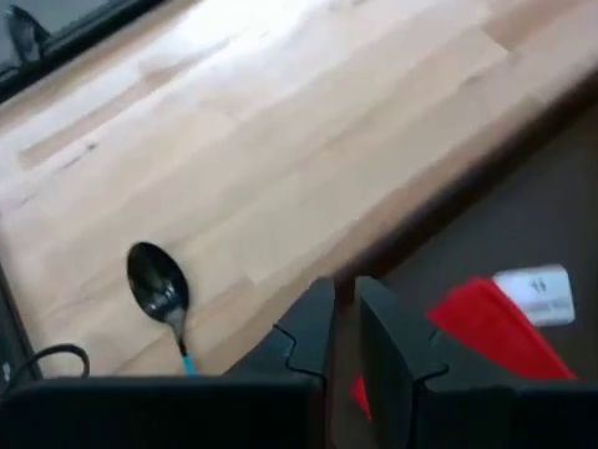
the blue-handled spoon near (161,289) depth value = 12 inches
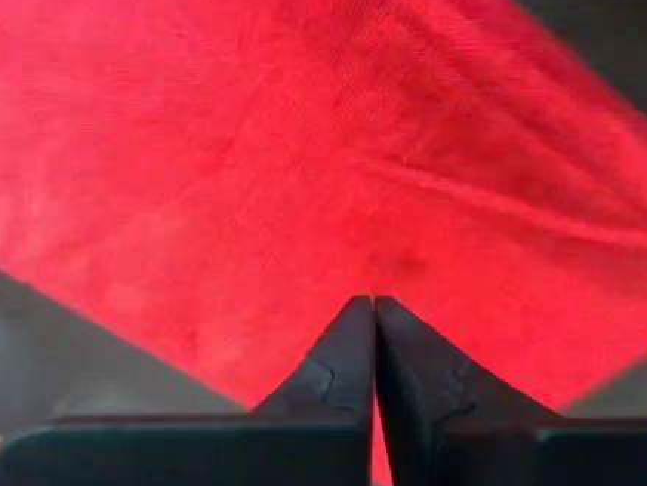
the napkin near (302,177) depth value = 5 inches
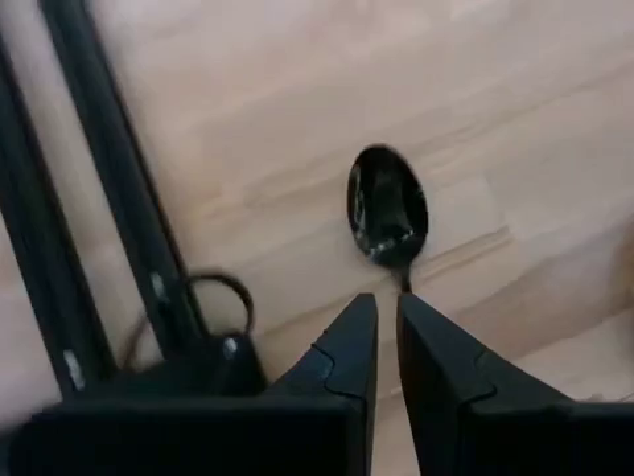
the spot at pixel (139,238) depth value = 9 inches
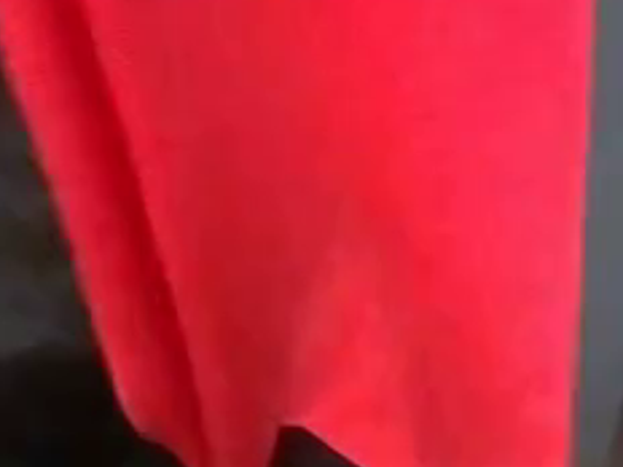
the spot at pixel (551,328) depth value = 7 inches
